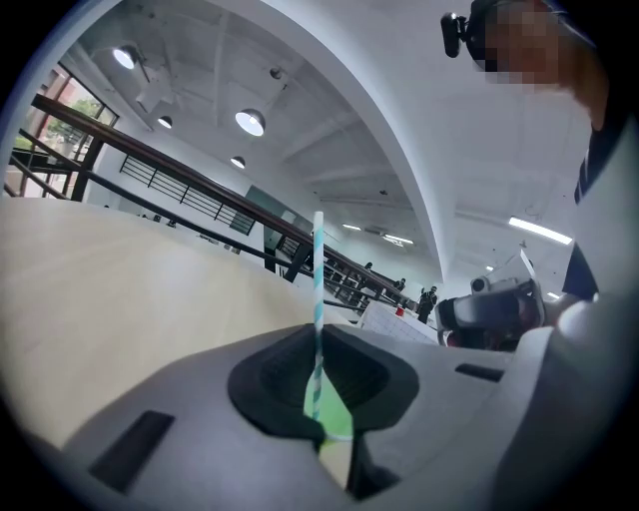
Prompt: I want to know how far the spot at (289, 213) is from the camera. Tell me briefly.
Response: In camera coordinates, the spot at (289, 213) has a depth of 6.81 meters.

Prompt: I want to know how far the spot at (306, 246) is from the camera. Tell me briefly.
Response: In camera coordinates, the spot at (306, 246) has a depth of 0.99 meters.

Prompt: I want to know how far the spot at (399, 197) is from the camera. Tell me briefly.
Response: In camera coordinates, the spot at (399, 197) has a depth of 4.25 meters.

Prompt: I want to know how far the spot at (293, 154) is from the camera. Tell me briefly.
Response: In camera coordinates, the spot at (293, 154) has a depth of 4.91 meters.

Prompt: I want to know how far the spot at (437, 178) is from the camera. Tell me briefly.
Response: In camera coordinates, the spot at (437, 178) has a depth of 2.02 meters.

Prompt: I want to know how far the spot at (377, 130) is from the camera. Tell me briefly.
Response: In camera coordinates, the spot at (377, 130) has a depth of 1.11 meters.

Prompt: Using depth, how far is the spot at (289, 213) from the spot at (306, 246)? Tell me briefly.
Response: The spot at (306, 246) lies at a distance from the spot at (289, 213) of about 6.25 meters.

